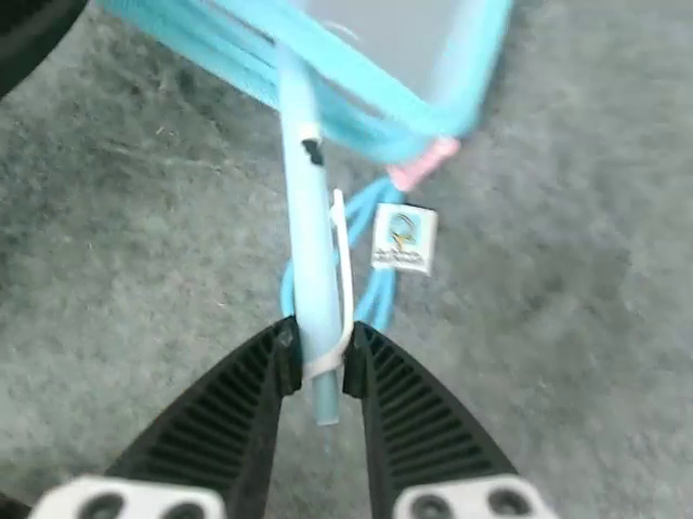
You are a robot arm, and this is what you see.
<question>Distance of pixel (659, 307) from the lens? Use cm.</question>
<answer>24.5 cm.</answer>
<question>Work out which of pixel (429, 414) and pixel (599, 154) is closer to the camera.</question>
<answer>Pixel (429, 414).</answer>
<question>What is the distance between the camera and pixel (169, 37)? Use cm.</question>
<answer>16.7 cm.</answer>
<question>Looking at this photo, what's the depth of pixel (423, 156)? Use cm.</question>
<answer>22.0 cm.</answer>
